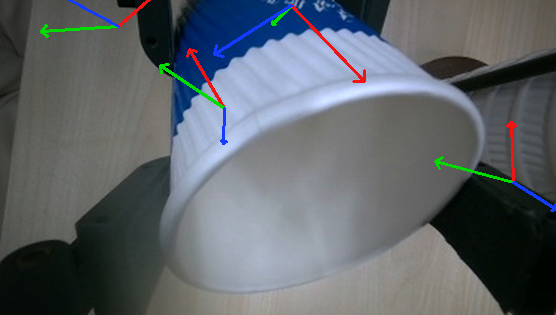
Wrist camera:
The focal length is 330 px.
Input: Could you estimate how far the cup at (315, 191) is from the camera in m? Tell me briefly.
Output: 0.101 metres.
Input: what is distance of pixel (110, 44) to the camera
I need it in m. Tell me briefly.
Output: About 0.179 metres from the camera.
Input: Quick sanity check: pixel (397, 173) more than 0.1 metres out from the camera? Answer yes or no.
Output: no
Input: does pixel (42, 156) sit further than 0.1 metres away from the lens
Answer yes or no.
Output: yes
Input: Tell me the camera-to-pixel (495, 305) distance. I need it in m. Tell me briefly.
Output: Approximately 0.230 metres.
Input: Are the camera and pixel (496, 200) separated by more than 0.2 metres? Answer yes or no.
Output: no
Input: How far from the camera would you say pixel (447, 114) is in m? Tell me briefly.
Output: Roughly 0.060 metres from the viewpoint.
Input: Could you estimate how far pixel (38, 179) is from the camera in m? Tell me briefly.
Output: Estimated at 0.178 metres.
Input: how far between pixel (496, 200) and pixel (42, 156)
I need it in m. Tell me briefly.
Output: Estimated: 0.207 metres.
